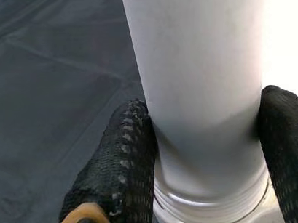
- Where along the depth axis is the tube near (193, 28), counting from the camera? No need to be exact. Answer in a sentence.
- It's 6 centimeters away.
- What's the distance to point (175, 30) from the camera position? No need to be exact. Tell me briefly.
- Maybe 6 centimeters.
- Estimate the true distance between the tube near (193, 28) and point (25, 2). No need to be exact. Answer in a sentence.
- That's roughly 30 centimeters.
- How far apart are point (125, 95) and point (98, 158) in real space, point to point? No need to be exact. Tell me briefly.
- About 13 centimeters.
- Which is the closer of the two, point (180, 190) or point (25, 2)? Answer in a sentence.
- Point (180, 190) is closer.
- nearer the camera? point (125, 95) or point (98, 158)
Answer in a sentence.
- Point (98, 158) is nearer the lens.
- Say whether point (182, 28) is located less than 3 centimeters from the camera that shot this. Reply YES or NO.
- NO.
